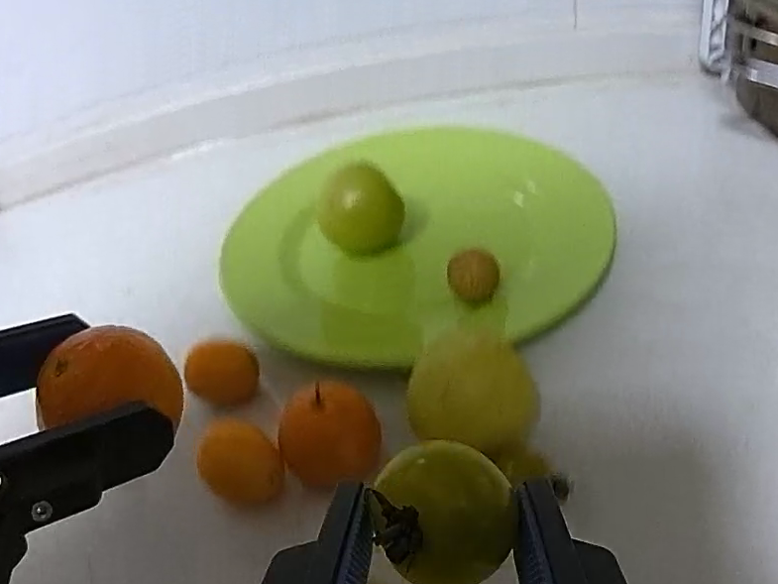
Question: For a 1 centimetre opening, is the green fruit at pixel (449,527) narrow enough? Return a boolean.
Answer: False

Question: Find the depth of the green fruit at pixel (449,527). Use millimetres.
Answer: The camera is 102 millimetres from the green fruit at pixel (449,527).

